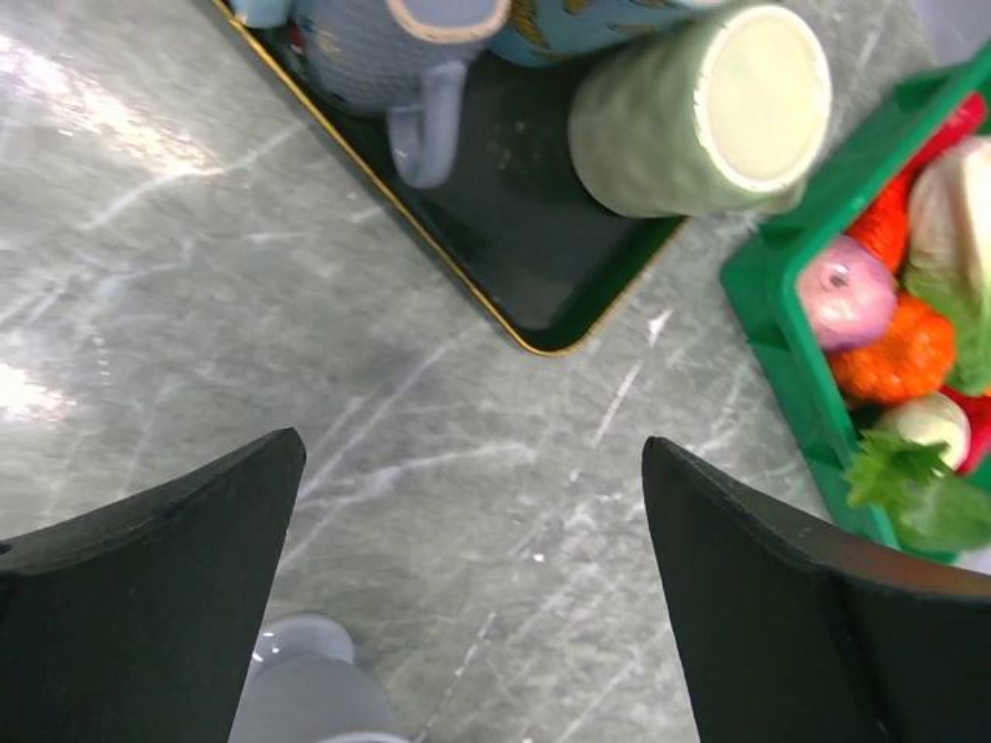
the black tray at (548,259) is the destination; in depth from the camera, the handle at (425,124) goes farther
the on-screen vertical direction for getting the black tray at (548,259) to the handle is up
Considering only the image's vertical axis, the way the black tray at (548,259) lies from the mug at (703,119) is down.
